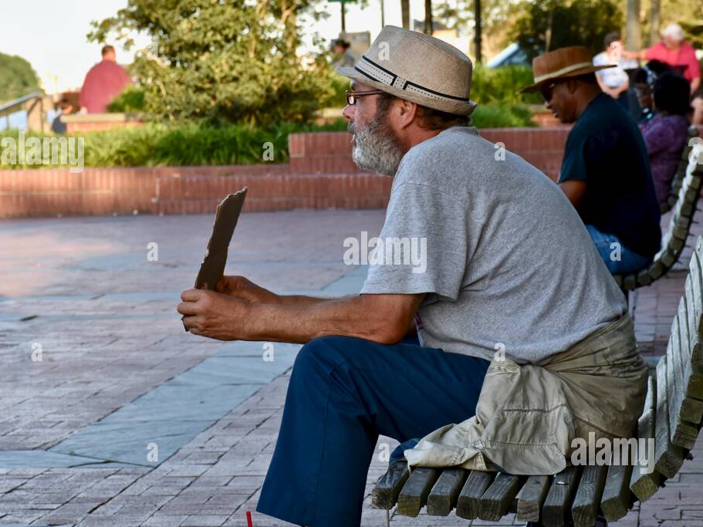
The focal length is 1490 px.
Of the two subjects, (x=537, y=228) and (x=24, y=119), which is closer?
(x=537, y=228)

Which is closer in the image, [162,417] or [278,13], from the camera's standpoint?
[162,417]

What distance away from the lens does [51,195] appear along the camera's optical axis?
18.7 meters

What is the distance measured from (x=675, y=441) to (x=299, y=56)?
1748cm

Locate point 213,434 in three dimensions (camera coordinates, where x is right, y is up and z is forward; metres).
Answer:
(-0.59, -0.73, 6.34)

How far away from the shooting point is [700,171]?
823cm

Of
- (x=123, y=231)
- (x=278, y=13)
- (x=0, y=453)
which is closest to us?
(x=0, y=453)

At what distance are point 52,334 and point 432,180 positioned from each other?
6008mm

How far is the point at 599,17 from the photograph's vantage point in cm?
2744

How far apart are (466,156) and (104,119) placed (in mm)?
19189

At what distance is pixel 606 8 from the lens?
2783cm

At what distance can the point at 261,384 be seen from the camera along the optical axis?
7.48 m

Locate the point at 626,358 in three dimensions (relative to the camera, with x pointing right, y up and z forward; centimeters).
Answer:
(71, -24, 381)

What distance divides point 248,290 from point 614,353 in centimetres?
103

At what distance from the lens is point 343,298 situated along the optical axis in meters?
3.75

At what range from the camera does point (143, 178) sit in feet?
60.8

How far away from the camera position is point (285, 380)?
24.9 feet

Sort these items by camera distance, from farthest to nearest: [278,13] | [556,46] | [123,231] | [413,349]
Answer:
1. [556,46]
2. [278,13]
3. [123,231]
4. [413,349]

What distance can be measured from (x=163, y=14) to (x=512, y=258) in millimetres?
16877

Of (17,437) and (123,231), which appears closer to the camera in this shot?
(17,437)

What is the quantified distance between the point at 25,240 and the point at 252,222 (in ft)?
8.36

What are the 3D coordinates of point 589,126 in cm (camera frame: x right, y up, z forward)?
(111, 64, 691)

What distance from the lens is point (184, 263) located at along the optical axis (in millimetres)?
12733
